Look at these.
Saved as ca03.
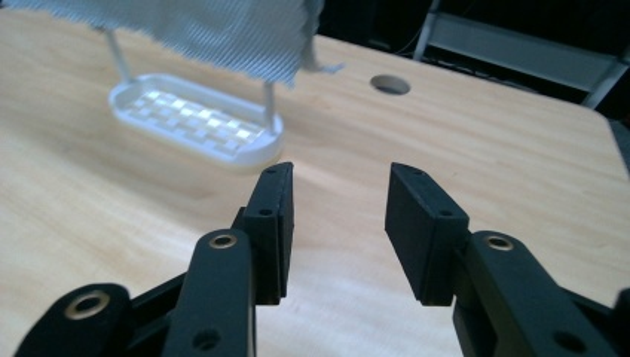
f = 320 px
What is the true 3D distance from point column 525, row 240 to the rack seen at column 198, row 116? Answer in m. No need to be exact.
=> 0.29 m
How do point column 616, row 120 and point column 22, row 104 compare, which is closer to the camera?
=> Point column 22, row 104
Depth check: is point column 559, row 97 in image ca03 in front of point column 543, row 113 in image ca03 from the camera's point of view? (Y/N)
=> N
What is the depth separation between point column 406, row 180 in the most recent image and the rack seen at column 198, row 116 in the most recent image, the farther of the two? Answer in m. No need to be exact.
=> 0.21 m
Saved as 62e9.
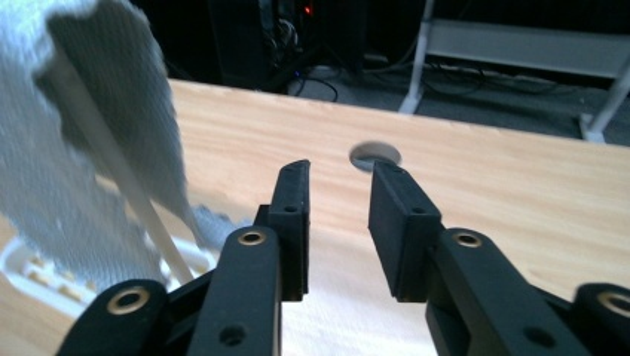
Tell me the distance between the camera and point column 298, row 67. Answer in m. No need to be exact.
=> 1.75 m
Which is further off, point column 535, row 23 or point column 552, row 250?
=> Point column 535, row 23
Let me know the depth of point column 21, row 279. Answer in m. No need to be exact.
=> 0.22 m
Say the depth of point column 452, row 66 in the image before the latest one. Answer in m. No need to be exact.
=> 1.86 m
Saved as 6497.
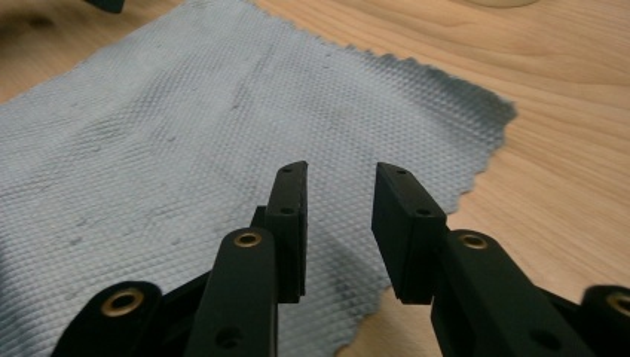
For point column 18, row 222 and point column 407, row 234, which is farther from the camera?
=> Point column 18, row 222
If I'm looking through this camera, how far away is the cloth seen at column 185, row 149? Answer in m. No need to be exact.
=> 0.16 m
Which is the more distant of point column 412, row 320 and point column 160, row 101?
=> Point column 160, row 101
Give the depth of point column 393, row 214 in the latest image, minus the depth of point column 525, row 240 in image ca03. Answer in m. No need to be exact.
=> -0.16 m
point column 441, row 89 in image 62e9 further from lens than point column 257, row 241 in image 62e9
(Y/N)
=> Y
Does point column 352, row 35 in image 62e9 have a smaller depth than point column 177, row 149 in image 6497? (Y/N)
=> N
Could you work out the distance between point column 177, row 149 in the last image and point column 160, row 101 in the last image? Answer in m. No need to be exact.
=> 0.04 m
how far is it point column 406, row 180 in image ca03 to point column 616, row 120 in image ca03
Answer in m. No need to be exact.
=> 2.23 m
